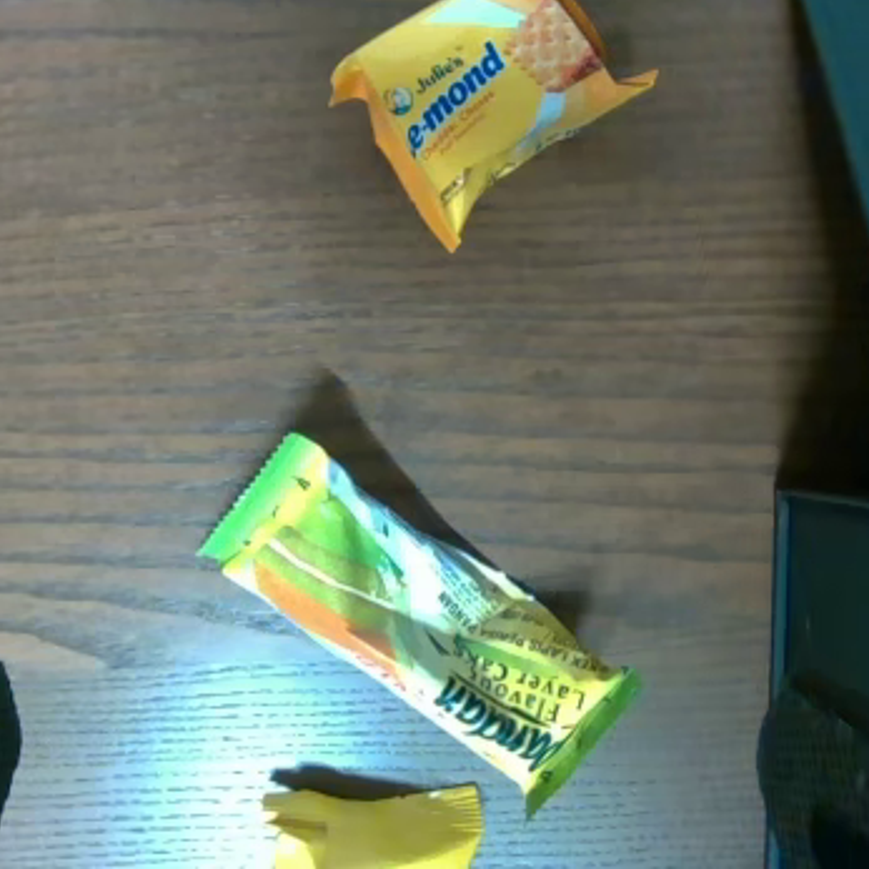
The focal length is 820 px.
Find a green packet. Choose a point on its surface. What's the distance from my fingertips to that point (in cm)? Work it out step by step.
Where the fingertips would meet: pixel (374, 707), depth ≈ 9.5 cm
Green packet: pixel (389, 594), depth ≈ 22.5 cm
Ahead = object depth - fingertip depth = 22.5 - 9.5 = 13.0 cm
Right of the fingertips ≈ 0.3 cm
Down from the fingertips ≈ 1.5 cm
Distance = √(ahead² + right² + down²) = √(13.0² + 0.3² + 1.5²) = 13.1 cm
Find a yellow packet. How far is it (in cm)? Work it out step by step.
Location: (416, 830)
Edges: (276, 827), (482, 827)
Size in the image = 482 - 276 = 206 px
Real size ≈ 6.0 cm
Depth = focal length × real size / size in the image = 820 × 6.0 / 206 = 23.9 cm
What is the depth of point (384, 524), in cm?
22.5
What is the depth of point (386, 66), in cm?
22.5
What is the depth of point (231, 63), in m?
0.249
